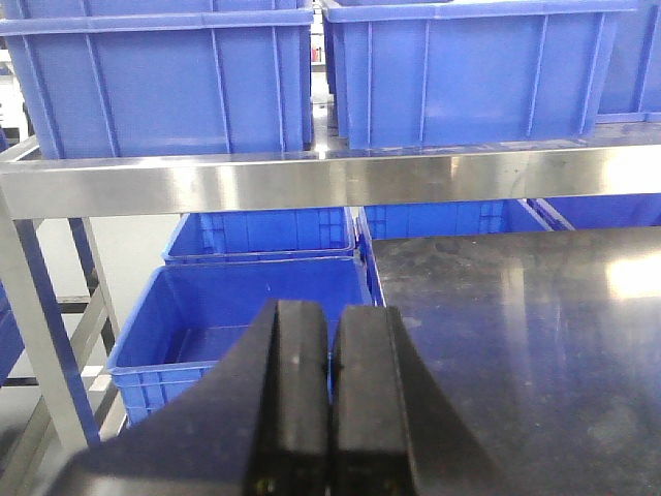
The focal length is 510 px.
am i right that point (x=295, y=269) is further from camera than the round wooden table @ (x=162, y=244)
This image doesn't seem to have a round wooden table in it.

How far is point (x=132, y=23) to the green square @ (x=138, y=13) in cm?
I don't see the green square anywhere in the frame.

